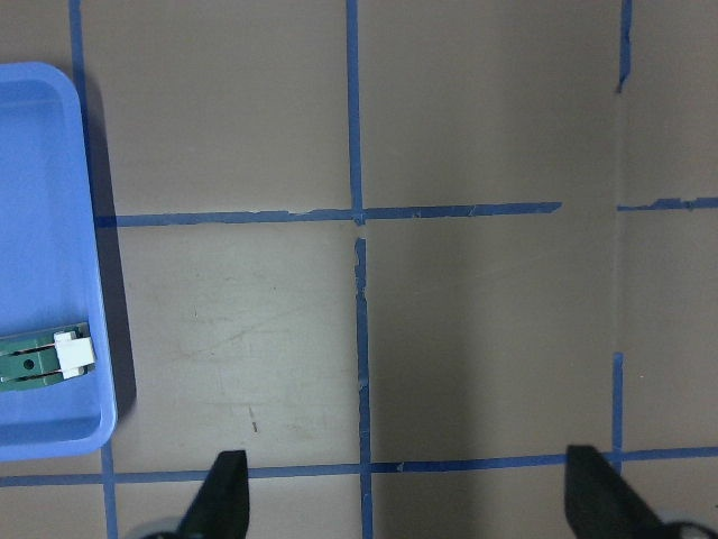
Query: How far away from the viewer does the spot at column 377, row 279 sit?
Result: 0.478 metres
Query: depth of the spot at column 698, row 73
Result: 0.467 metres
Query: please estimate depth for the spot at column 27, row 111
Result: 0.452 metres
Query: Quick check: how far is the spot at column 27, row 111 from the spot at column 167, row 381?
Result: 0.267 metres
Query: Depth of the spot at column 341, row 392 from the viewer?
Result: 0.487 metres
Query: Please give distance of the spot at column 438, row 343 from the spot at column 693, row 179.
Result: 0.279 metres
